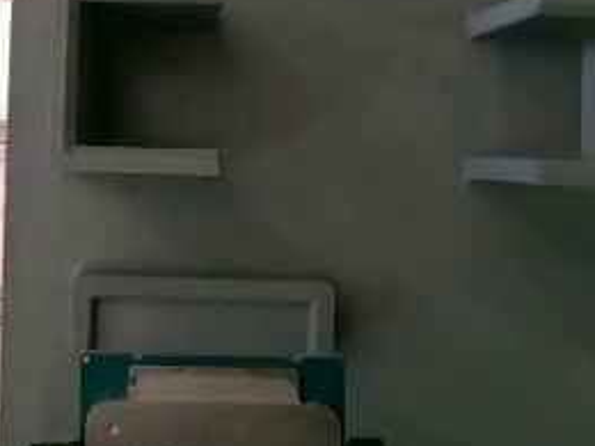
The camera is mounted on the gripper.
depth separation the spot at pixel (67, 88) to the spot at pixel (85, 282): 32 mm
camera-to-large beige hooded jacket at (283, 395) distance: not in the image
matte grey fixture plate pixel: (433, 316)
